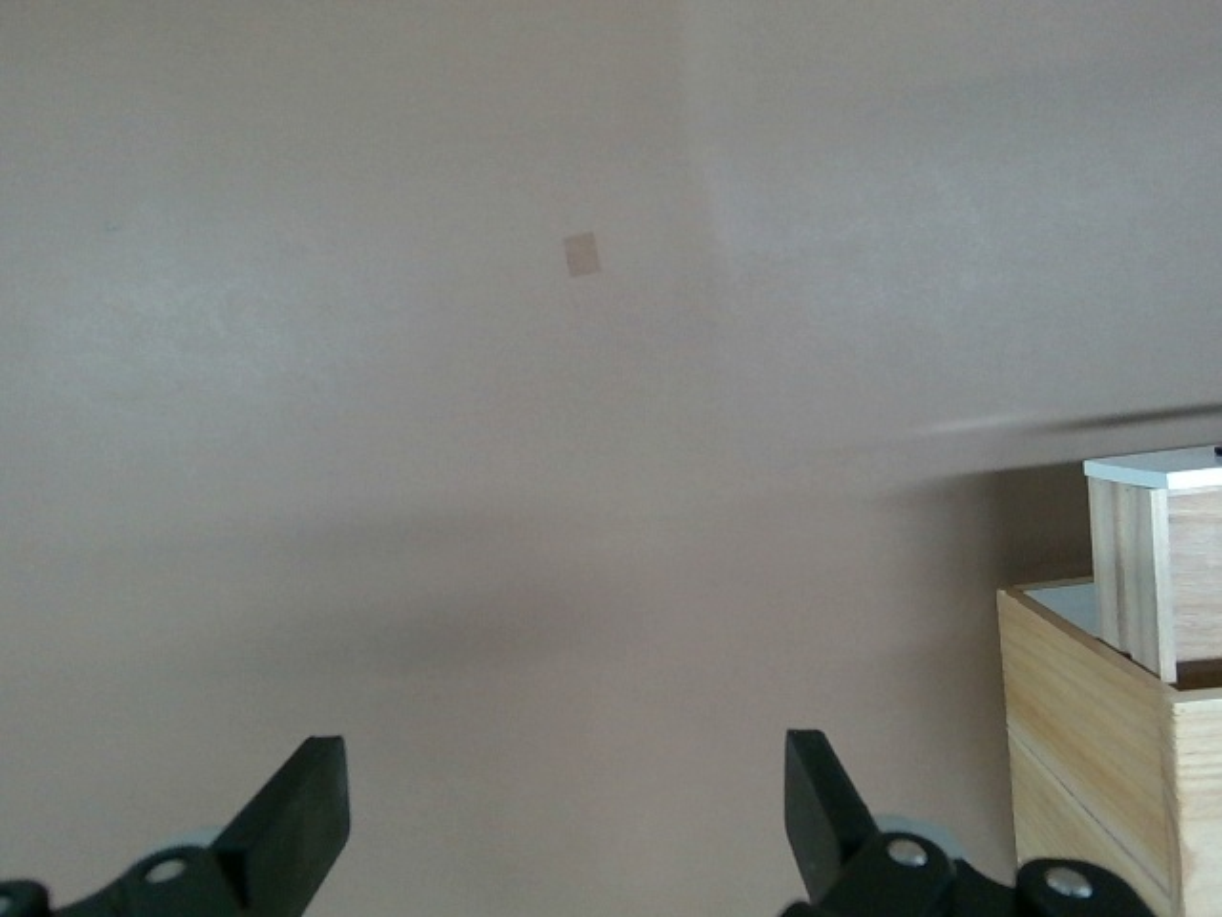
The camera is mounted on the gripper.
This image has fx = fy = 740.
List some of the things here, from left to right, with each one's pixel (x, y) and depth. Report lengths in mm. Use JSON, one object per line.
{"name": "light wooden box", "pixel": [1117, 767], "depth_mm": 431}
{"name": "small white-topped wooden box", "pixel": [1156, 518], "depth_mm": 391}

